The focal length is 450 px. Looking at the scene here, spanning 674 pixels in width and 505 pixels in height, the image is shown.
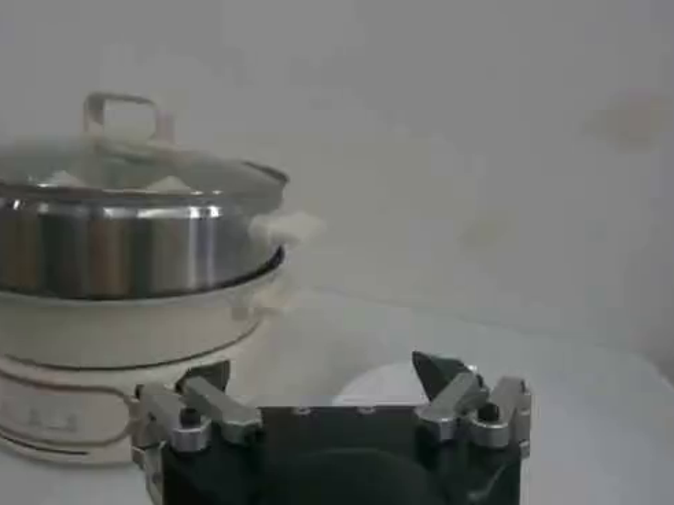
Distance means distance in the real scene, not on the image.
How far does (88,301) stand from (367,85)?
0.549 metres

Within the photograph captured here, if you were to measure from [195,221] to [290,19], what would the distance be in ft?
1.710

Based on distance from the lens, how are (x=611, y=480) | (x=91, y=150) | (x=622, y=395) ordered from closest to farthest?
(x=91, y=150)
(x=611, y=480)
(x=622, y=395)

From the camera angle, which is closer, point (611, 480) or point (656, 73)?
point (611, 480)

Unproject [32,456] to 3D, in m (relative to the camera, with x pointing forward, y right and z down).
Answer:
(0.323, -0.235, 0.157)

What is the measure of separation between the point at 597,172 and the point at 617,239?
0.337ft

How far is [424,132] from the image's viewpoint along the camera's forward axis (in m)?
0.694

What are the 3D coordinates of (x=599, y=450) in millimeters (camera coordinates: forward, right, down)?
(454, 257, 195)

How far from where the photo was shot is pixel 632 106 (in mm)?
635

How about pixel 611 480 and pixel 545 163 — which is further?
pixel 545 163

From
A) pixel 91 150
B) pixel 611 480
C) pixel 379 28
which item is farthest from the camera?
pixel 379 28

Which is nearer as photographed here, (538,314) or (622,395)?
(622,395)

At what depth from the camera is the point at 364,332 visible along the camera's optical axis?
0.628 meters

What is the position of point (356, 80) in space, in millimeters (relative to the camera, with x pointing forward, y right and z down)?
(696, 28, -265)

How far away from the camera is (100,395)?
0.303 meters

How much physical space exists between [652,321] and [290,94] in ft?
2.139

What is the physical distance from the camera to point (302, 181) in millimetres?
748

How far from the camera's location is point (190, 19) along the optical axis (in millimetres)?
726

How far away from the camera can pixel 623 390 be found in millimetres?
581

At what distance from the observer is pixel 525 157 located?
26.58 inches

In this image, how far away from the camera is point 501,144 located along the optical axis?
0.678 m

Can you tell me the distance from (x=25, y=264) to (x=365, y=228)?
537 mm

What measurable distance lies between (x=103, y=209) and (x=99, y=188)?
0.013m
